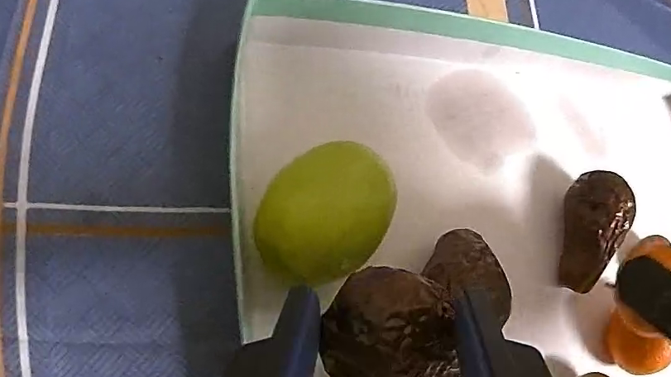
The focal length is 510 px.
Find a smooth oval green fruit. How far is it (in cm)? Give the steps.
Pixel: (328, 206)
Opposite edges: (262, 256), (389, 171)
Apparent size = √((389 - 262)² + (256 - 171)²) = 153 px
Physical size ≈ 4.7 cm
Distance from the camera = focal length · physical size / apparent size = 510 · 4.7 / 153 = 15.7 cm
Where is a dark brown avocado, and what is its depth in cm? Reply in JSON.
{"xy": [600, 198], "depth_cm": 20.1}
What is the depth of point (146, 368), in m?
0.139
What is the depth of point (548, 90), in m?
0.248
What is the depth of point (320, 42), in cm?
19.7
